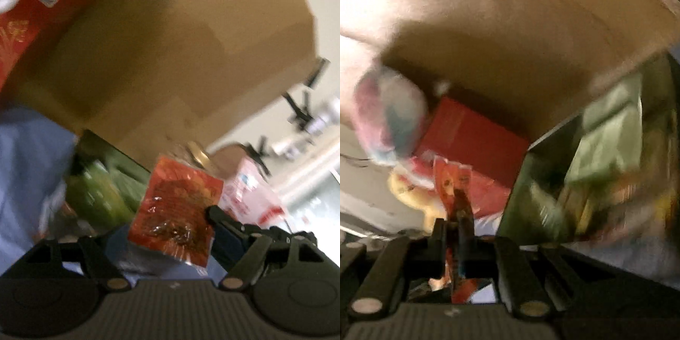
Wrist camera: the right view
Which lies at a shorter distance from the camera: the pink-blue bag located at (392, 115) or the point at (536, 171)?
the point at (536, 171)
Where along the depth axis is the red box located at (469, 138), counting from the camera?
approx. 429 millimetres
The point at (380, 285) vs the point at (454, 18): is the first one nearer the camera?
yes
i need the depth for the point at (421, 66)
approx. 420 millimetres
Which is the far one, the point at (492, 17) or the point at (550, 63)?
the point at (550, 63)
